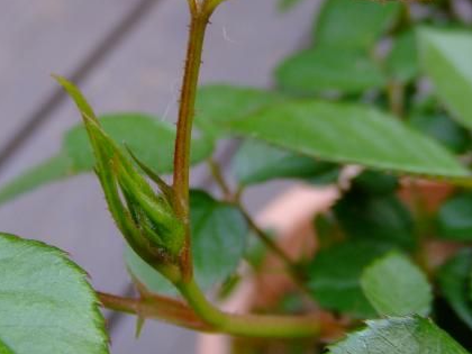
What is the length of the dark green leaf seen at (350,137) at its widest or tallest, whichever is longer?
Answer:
approximately 4.4cm
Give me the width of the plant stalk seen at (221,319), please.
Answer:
approximately 0.3cm
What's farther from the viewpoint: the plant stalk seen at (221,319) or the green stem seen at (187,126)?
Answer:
the plant stalk
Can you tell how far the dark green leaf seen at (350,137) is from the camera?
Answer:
approximately 21.1cm
